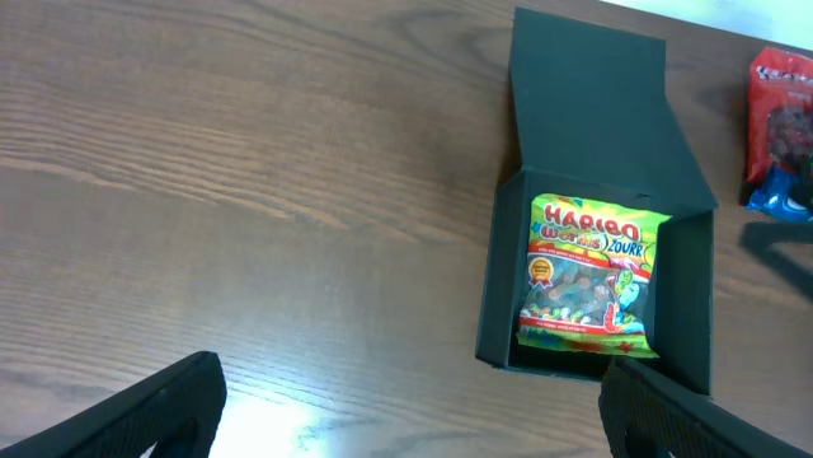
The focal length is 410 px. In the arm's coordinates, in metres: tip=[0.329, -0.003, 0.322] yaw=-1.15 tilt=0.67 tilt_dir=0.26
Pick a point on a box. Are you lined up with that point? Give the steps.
Box: at (605, 152)
Where the gripper would land if lowered straight down: (366, 329)
Error right in the picture ≈ 0.234 m
Error up in the picture ≈ 0.178 m
Picture right, in the arm's axes = (cos(yaw), sin(yaw)) = (cos(-1.15), sin(-1.15)) = (0.408, -0.913)
Picture up, in the arm's axes = (-sin(yaw), cos(yaw)) = (0.913, 0.408)
Move = error right × picture right + error up × picture up = 0.234 × (0.408, -0.913) + 0.178 × (0.913, 0.408) = (0.258, -0.141) m
Goal = tip + move = (0.329, -0.003) + (0.258, -0.141) = (0.587, -0.144) m
Length of the move = √(0.258² + (-0.141)²) = 0.294 m
Lined up (within 0.02 m)? 0.294 ≥ 0.02, so no
